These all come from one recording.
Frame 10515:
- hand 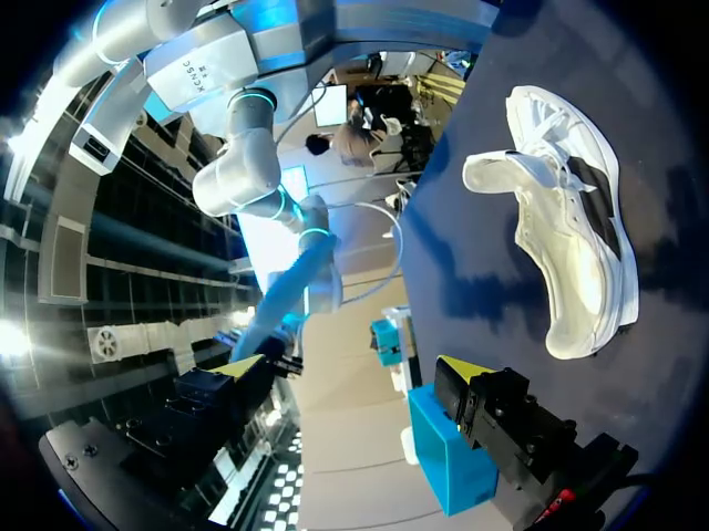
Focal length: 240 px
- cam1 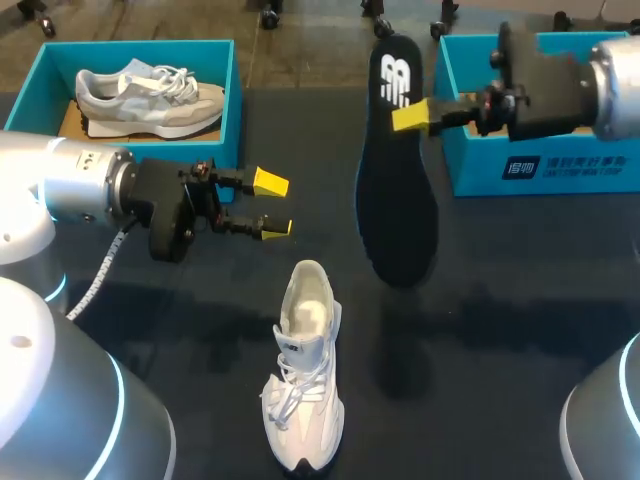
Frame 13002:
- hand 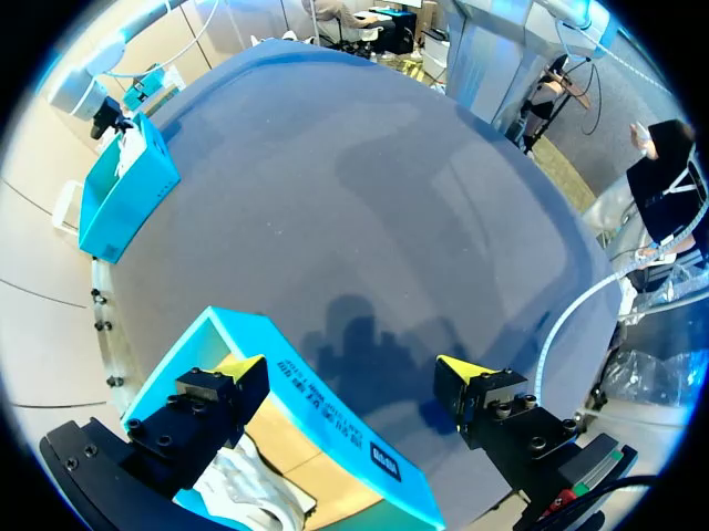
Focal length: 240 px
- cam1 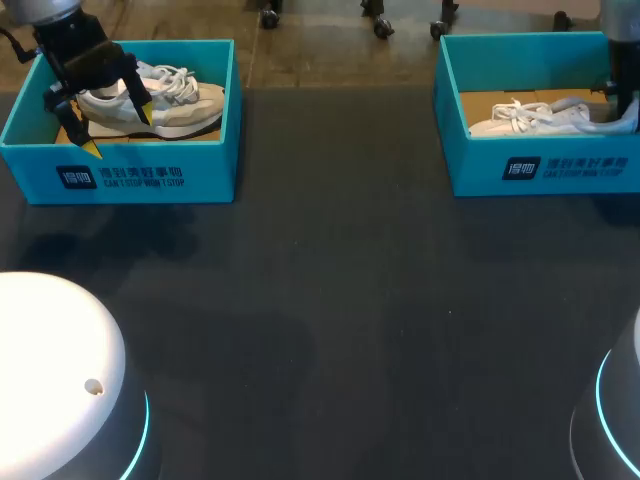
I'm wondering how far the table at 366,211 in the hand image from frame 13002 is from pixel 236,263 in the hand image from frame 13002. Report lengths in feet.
0.8

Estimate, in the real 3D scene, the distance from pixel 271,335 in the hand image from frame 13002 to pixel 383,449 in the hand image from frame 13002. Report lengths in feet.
0.7

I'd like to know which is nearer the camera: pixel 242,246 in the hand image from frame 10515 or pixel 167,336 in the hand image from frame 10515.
pixel 167,336 in the hand image from frame 10515

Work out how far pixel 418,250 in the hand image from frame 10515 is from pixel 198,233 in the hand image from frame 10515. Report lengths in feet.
19.5

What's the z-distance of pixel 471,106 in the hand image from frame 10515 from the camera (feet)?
1.0

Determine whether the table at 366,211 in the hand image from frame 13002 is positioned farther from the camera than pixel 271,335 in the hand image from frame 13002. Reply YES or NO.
YES

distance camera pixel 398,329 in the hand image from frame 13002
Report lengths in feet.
1.1

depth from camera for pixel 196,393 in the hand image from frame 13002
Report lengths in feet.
0.2

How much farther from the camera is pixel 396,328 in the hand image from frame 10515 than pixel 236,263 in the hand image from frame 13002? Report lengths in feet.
4.5

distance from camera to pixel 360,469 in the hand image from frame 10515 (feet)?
5.9

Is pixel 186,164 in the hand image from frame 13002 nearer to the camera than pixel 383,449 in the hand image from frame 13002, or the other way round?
pixel 383,449 in the hand image from frame 13002

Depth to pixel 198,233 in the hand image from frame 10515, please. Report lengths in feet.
16.4

